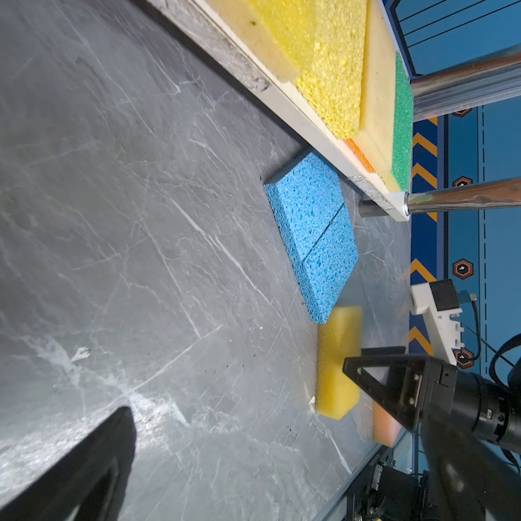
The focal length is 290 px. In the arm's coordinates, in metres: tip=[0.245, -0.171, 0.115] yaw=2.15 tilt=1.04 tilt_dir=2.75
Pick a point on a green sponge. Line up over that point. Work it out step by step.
Green sponge: at (404, 100)
Spot straight below the gripper: (114, 364)
Error right in the image ≈ 0.246 m
Error up in the image ≈ 0.213 m
Image right, in the arm's axes = (cos(yaw), sin(yaw)) = (cos(2.15), sin(2.15)) = (-0.547, 0.837)
Image up, in the arm's axes = (-sin(yaw), cos(yaw)) = (-0.837, -0.547)
Move = error right · image right + error up · image up = 0.246 · (-0.547, 0.837) + 0.213 · (-0.837, -0.547) = (-0.313, 0.089) m
Target = tip + move = (0.245, -0.171) + (-0.313, 0.089) = (-0.068, -0.082) m
Distance to move = √((-0.313)² + 0.089²) = 0.325 m
Lined up before the move (within 0.02 m)? 0.325 ≥ 0.02, so no
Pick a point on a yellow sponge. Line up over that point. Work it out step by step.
Yellow sponge: at (340, 337)
Spot straight below the gripper: (114, 364)
Error right in the image ≈ 0.243 m
Error up in the image ≈ -0.028 m, after correcting for the viewing angle (in raw pixels, the point is above the landing spot)
Image right, in the arm's axes = (cos(yaw), sin(yaw)) = (cos(2.15), sin(2.15)) = (-0.547, 0.837)
Image up, in the arm's axes = (-sin(yaw), cos(yaw)) = (-0.837, -0.547)
Move = error right · image right + error up · image up = 0.243 · (-0.547, 0.837) + (-0.028) · (-0.837, -0.547) = (-0.109, 0.219) m
Target = tip + move = (0.245, -0.171) + (-0.109, 0.219) = (0.136, 0.048) m
Distance to move = √((-0.109)² + 0.219²) = 0.245 m
Lined up before the move (within 0.02 m)? 0.245 ≥ 0.02, so no
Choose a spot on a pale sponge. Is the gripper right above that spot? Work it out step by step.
Pale sponge: at (274, 26)
Spot straight below the gripper: (114, 364)
Error right in the image ≈ 0.027 m
Error up in the image ≈ 0.151 m
Image right, in the arm's axes = (cos(yaw), sin(yaw)) = (cos(2.15), sin(2.15)) = (-0.547, 0.837)
Image up, in the arm's axes = (-sin(yaw), cos(yaw)) = (-0.837, -0.547)
Move = error right · image right + error up · image up = 0.027 · (-0.547, 0.837) + 0.151 · (-0.837, -0.547) = (-0.141, -0.060) m
Target = tip + move = (0.245, -0.171) + (-0.141, -0.060) = (0.104, -0.231) m
Distance to move = √((-0.141)² + (-0.060)²) = 0.153 m
Lined up (within 0.02 m)? 0.153 ≥ 0.02, so no
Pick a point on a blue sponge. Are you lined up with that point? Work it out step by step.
Blue sponge: at (305, 190)
Spot straight below the gripper: (114, 364)
Error right in the image ≈ 0.167 m
Error up in the image ≈ 0.118 m
Image right, in the arm's axes = (cos(yaw), sin(yaw)) = (cos(2.15), sin(2.15)) = (-0.547, 0.837)
Image up, in the arm's axes = (-sin(yaw), cos(yaw)) = (-0.837, -0.547)
Move = error right · image right + error up · image up = 0.167 · (-0.547, 0.837) + 0.118 · (-0.837, -0.547) = (-0.190, 0.075) m
Target = tip + move = (0.245, -0.171) + (-0.190, 0.075) = (0.055, -0.096) m
Distance to move = √((-0.190)² + 0.075²) = 0.204 m
Lined up (within 0.02 m)? 0.204 ≥ 0.02, so no
